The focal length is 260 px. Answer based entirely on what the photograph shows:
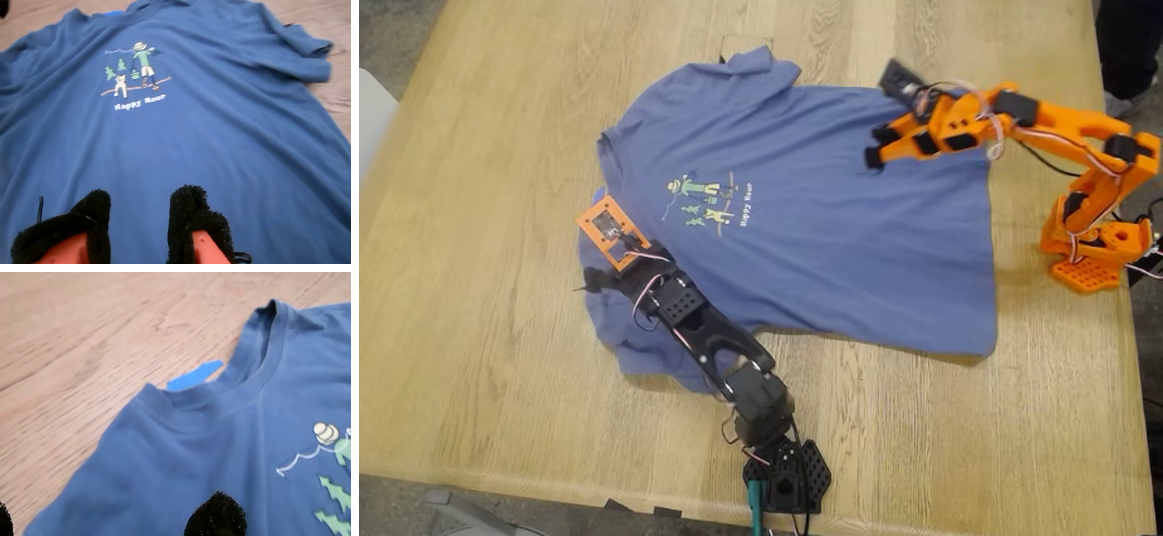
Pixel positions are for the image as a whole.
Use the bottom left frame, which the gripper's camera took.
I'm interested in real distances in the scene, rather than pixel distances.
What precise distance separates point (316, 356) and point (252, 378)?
3.15 inches

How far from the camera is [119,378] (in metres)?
0.224

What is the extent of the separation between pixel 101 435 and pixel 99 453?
0.66 inches

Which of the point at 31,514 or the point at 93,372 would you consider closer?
the point at 31,514

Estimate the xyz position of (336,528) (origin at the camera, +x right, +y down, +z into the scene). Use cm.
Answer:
(10.6, 8.1, 16.3)

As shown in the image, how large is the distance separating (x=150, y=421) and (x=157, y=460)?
1.10 inches

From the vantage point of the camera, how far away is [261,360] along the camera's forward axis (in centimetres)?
24.3

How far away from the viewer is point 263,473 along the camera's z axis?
0.588 ft

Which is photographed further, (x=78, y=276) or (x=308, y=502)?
(x=78, y=276)

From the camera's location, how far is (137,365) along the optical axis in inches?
9.19

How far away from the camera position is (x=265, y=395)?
0.219 metres

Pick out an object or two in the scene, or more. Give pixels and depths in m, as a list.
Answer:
- collar (243, 380): 0.228 m

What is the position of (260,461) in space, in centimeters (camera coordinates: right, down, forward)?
(6.2, 4.2, 18.4)

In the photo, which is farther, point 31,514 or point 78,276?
point 78,276

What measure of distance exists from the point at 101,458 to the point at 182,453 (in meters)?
0.055

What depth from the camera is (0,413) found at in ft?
0.636

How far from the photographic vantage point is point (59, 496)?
6.21 inches

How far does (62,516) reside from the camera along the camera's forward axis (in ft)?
0.495
